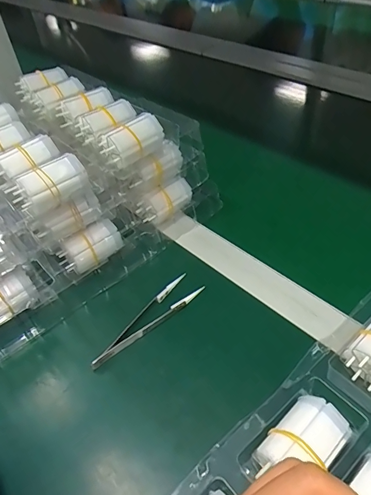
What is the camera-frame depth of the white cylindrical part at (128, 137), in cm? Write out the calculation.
Edges: (105, 157), (160, 124)
True size parallel to the image plane ≈ 6.4 cm
Apparent size = √((160 − 105)² + (157 − 124)²) = 64 px
Focal length ≈ 390 px
Depth = focal length × true size / apparent size = 390 × 6.4 / 64 = 39.0 cm
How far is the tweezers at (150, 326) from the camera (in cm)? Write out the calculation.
Edges: (92, 369), (202, 286)
True size parallel to the image plane ≈ 12.8 cm
Apparent size = √((202 − 92)² + (369 − 286)²) = 138 px
Depth = focal length × true size / apparent size = 390 × 12.8 / 138 = 36.2 cm
